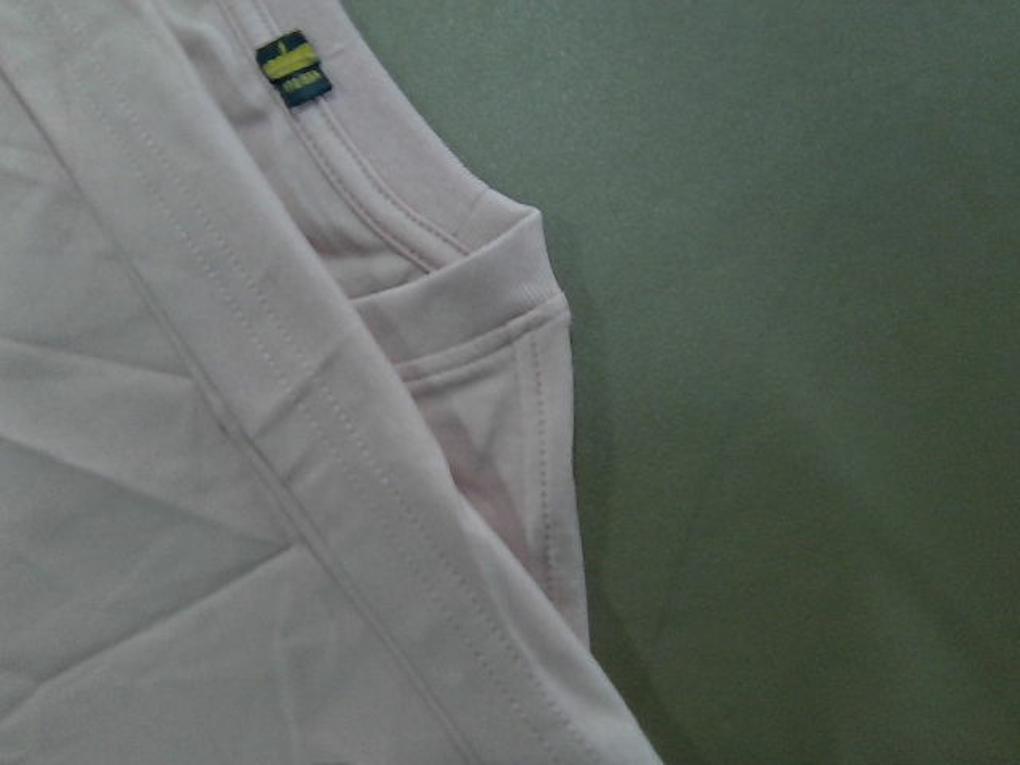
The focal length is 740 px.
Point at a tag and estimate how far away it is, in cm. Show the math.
Position in the image: (295, 72)
Edge pixels: (270, 81), (318, 57)
Apparent size = √((318 - 270)² + (81 - 57)²) = 54 px
Actual size ≈ 1.2 cm
Depth = focal length · actual size / apparent size = 740 · 1.2 / 54 = 16.4 cm
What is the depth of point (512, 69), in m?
0.166
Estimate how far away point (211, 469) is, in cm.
15.6
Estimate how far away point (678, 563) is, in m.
0.152
